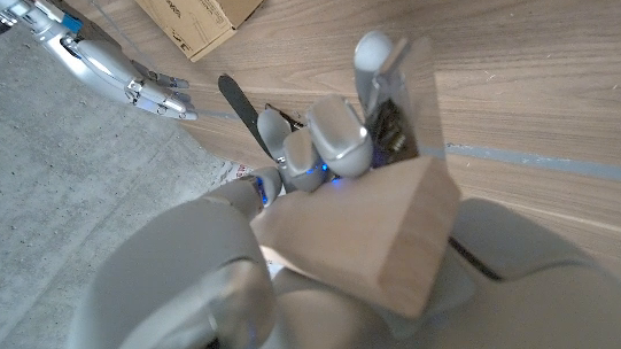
Input: how far between the surface at <302, 30> and the surface at <122, 116>
[A] 29.9 inches
[B] 44.4 inches
Output: [A] 29.9 inches
Input: the depth at the surface at <122, 116>?
[A] 47.3 inches
[B] 14.5 inches
[C] 21.5 inches
[D] 31.9 inches
Output: [D] 31.9 inches
Input: Could you check which is nearer to the camera, the surface at <154, 102> or the surface at <557, 43>?
[A] the surface at <557, 43>
[B] the surface at <154, 102>
Output: [A] the surface at <557, 43>
Input: From the camera's point of view, is the surface at <37, 72> or the surface at <302, 30> farther away?
[A] the surface at <37, 72>
[B] the surface at <302, 30>
Output: [A] the surface at <37, 72>
Input: Tell me how far into the scene the surface at <183, 140> sits, measured from the camera.
[A] 25.9 inches
[B] 56.1 inches
[C] 38.1 inches
Output: [C] 38.1 inches
